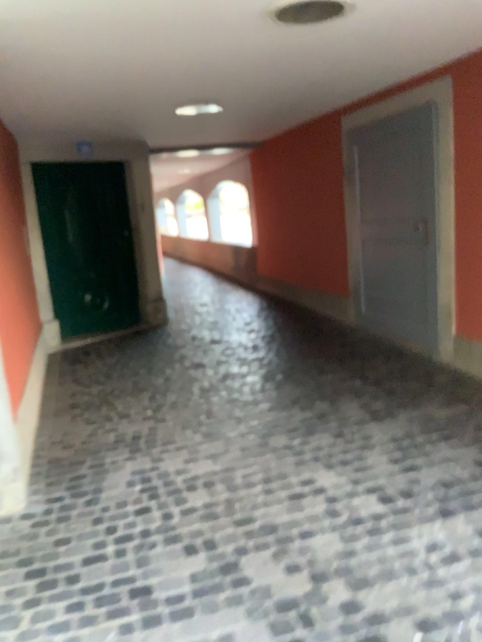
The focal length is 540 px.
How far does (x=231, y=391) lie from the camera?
398cm

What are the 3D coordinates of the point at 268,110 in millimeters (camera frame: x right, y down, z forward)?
(243, -1723, 4566)

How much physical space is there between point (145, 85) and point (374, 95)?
1.88 meters

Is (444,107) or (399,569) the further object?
(444,107)

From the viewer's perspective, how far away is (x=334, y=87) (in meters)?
3.86

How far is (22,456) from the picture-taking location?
280 cm

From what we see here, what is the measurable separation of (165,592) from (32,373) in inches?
87.6

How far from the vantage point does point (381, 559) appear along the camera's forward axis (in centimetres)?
208

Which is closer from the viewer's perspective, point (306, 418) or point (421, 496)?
point (421, 496)

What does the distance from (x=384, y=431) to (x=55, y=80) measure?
2.78m

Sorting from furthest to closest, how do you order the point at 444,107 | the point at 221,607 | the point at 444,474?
the point at 444,107, the point at 444,474, the point at 221,607

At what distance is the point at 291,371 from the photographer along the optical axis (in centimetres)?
436

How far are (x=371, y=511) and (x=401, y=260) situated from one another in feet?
8.53

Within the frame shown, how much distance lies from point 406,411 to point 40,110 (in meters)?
3.20

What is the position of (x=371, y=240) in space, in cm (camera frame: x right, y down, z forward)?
(118, -66, 485)

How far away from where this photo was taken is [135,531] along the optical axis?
2322 millimetres

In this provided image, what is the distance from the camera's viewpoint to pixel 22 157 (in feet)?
15.5

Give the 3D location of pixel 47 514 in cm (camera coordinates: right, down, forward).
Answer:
(-88, 92, 248)

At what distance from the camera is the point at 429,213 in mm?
4066

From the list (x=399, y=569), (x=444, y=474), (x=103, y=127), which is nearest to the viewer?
(x=399, y=569)

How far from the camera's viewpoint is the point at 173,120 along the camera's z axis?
4.61 m

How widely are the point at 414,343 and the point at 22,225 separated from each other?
328 cm
